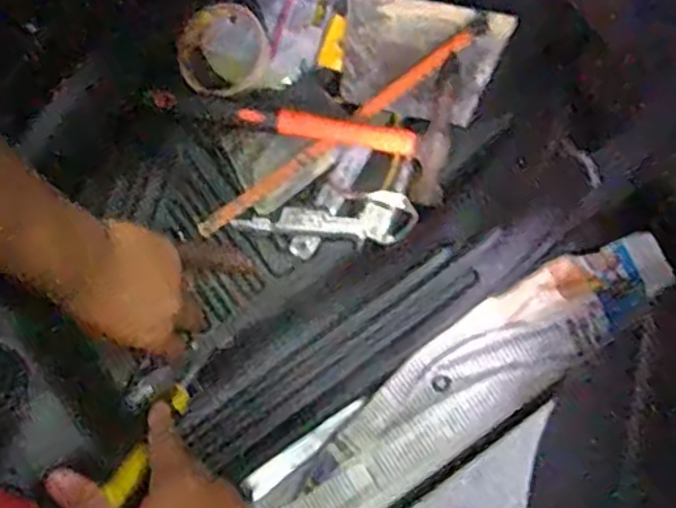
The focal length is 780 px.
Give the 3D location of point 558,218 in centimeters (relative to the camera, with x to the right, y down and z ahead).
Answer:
(16.3, -2.6, 59.4)

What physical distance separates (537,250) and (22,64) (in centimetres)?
47.0

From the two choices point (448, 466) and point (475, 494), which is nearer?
point (448, 466)

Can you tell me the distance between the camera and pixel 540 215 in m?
0.599

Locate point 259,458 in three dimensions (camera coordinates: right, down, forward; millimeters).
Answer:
(-61, 159, 600)

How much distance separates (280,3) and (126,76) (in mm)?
158

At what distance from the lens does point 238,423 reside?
1.922 feet

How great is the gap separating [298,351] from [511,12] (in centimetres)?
33.9

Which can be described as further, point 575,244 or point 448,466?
point 448,466

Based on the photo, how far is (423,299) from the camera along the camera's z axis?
0.613 metres

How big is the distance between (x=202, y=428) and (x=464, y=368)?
0.709 feet

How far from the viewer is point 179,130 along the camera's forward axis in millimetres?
719

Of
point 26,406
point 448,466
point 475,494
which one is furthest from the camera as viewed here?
point 475,494

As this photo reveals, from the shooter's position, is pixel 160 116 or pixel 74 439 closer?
pixel 74 439

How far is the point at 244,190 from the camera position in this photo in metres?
0.711

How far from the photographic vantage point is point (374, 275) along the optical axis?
0.625 m

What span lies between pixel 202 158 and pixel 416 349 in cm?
27.0

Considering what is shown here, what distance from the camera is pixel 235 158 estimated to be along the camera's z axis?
72.1cm

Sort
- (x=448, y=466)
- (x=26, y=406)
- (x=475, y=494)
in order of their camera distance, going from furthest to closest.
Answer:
1. (x=475, y=494)
2. (x=448, y=466)
3. (x=26, y=406)

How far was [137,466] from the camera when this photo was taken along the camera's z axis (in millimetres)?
504

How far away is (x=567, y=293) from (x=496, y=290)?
2.22 inches

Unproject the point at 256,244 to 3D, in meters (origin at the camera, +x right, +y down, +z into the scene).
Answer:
(-0.075, -0.009, 0.707)

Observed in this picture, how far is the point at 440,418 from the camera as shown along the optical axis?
63.9 cm
